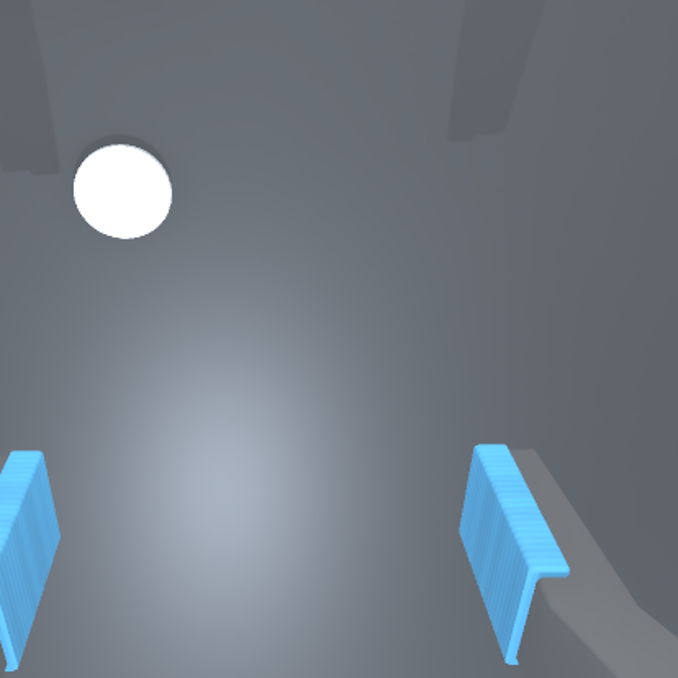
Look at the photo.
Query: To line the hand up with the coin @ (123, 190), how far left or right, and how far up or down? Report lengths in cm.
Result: Left: 2.8 cm, up: 4.0 cm
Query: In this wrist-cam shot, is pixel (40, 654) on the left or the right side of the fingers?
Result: Left
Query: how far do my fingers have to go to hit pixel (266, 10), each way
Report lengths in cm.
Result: Right: 0.2 cm, up: 7.5 cm, forward: 5.0 cm
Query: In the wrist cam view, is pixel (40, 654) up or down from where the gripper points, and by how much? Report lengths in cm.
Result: Down: 11.8 cm
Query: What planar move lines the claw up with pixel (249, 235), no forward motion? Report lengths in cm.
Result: Left: 0.2 cm, up: 2.8 cm
